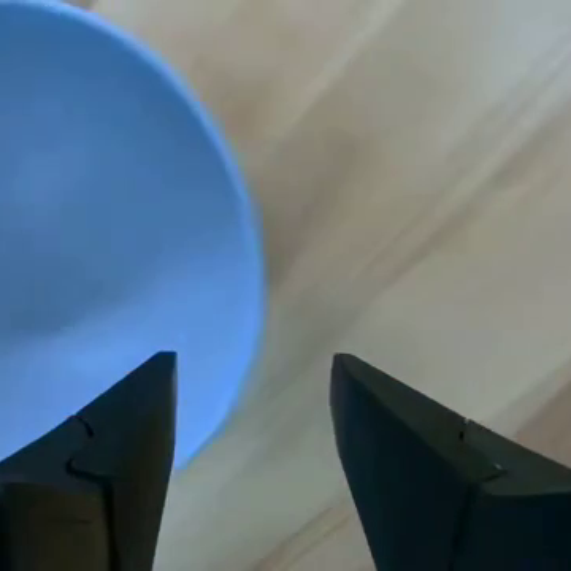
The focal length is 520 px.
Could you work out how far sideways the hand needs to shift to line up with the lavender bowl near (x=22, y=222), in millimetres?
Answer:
86 mm to the left to line up with the lavender bowl near (x=22, y=222).
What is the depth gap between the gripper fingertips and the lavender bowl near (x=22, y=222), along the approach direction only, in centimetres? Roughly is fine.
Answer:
Looks like 10 cm.
